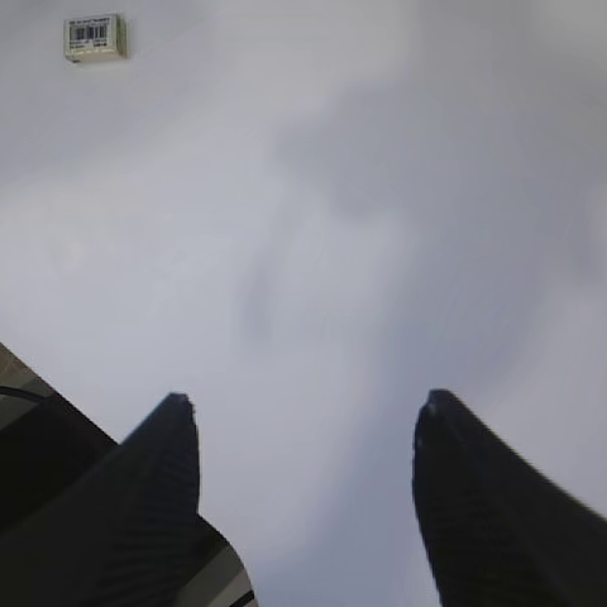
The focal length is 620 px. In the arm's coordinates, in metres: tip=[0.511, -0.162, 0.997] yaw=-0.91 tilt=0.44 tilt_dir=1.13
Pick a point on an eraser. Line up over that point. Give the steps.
Eraser: pixel (95, 37)
Spot straight below the gripper: (377, 313)
Offset right in the image ~ -0.157 m
Offset up in the image ~ 0.153 m
Image right, in the arm's axes = (cos(yaw), sin(yaw)) = (cos(-0.91), sin(-0.91)) = (0.614, -0.790)
Image up, in the arm's axes = (-sin(yaw), cos(yaw)) = (0.790, 0.614)
Move = offset right * image right + offset up * image up = -0.157 * (0.614, -0.790) + 0.153 * (0.790, 0.614) = (0.024, 0.218) m
Target = tip + move = (0.511, -0.162) + (0.024, 0.218) = (0.535, 0.056) m
Distance to move = sqrt(0.024**2 + 0.218**2) = 0.219 m
Lined up before the move (within 0.02 m)? 0.219 >= 0.02, so no
